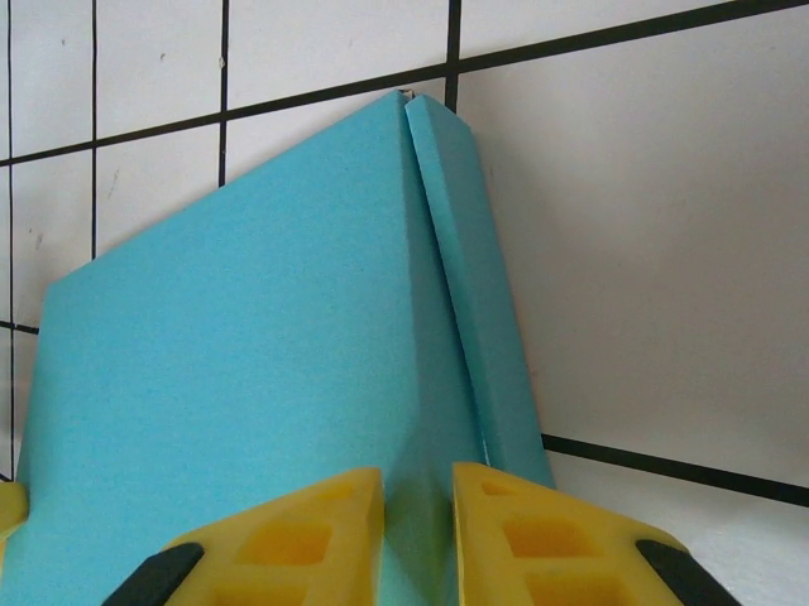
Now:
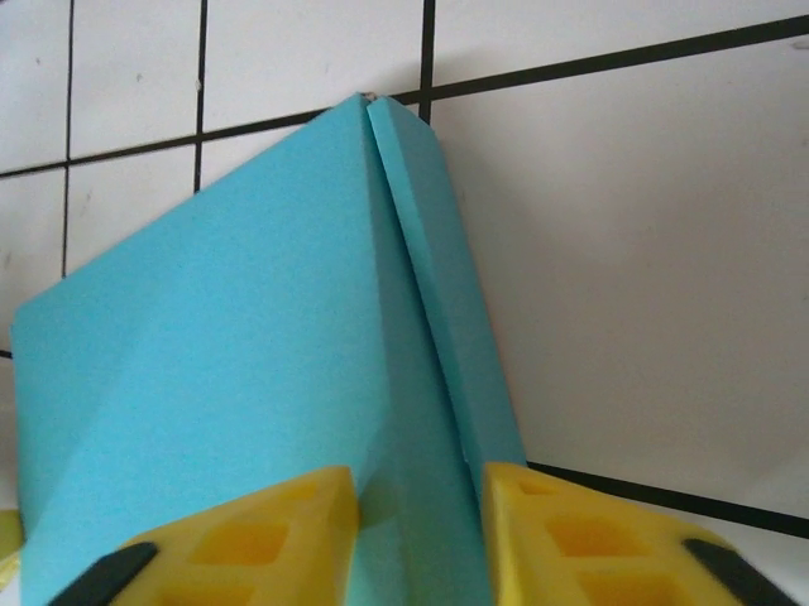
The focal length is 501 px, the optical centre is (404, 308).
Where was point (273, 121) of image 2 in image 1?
[298, 97]
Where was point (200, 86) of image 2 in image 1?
[223, 63]
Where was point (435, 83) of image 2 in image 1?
[462, 56]
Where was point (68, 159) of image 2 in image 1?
[95, 139]
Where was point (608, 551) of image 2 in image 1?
on the gripper
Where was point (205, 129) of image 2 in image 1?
[229, 107]
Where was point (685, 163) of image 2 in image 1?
[724, 134]
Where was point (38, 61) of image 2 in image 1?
[63, 41]
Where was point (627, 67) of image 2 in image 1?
[664, 34]
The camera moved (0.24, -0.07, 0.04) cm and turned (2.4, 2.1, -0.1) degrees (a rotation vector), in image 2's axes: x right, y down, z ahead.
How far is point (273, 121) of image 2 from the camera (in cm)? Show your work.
Match in image 1: (298, 97)
Lens distortion: small
Corrected for the turn = (298, 97) rotated by (-2.4, -2.1, 0.1) degrees = (281, 119)
Parallax in x = 281 − 273 = 8 px, too small to triangulate
Depth ≈ 17.2 cm
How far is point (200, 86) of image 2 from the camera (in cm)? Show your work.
Match in image 1: (223, 63)
Lens distortion: small
Corrected for the turn = (223, 63) rotated by (-2.4, -2.1, 0.1) degrees = (206, 85)
Parallax in x = 206 − 200 = 6 px, too small to triangulate
Depth ≈ 19.3 cm
